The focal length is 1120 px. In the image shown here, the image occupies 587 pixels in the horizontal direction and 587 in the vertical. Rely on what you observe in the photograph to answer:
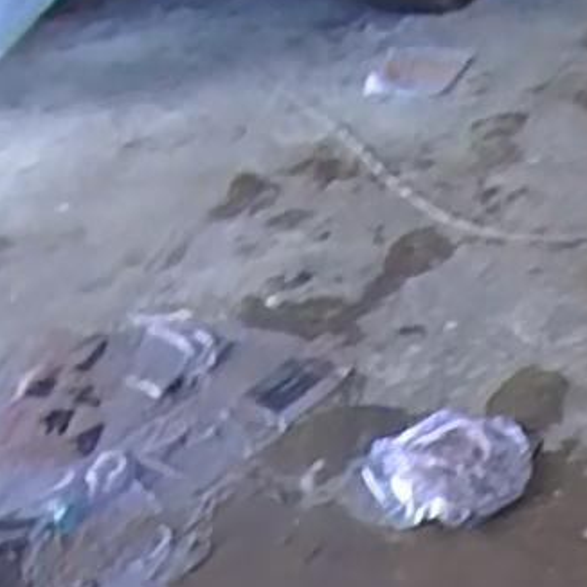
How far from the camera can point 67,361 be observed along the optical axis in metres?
1.658

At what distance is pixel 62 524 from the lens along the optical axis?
1.339 metres

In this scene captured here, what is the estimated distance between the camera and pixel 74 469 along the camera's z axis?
1.417 m

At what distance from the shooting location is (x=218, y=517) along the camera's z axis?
131.8 centimetres

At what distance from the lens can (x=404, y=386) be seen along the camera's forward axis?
1.496 m

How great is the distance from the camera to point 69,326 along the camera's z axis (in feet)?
5.961

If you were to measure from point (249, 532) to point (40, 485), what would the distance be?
28.8 centimetres

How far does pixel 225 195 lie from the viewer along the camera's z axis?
6.887 feet

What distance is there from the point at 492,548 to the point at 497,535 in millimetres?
21

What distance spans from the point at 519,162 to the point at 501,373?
28.28 inches

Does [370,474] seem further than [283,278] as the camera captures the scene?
No

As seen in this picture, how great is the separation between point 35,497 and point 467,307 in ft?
2.183

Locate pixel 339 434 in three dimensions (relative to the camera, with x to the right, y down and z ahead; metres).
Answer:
(0.059, 0.182, 1.430)

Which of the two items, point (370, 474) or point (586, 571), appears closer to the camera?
point (586, 571)

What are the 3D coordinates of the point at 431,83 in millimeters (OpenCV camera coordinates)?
(311, -469, 2547)

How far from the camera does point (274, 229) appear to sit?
1959 millimetres

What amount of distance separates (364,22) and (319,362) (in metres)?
1.552

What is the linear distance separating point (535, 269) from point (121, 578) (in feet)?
2.663

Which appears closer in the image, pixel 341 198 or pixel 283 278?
pixel 283 278

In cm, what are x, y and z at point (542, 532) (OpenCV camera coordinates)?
(27.8, 26.5, 121.2)

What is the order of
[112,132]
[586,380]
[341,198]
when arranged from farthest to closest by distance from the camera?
[112,132], [341,198], [586,380]

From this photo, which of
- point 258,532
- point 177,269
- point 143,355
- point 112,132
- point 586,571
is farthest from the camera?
point 112,132

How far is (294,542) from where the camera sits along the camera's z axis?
127.0 centimetres
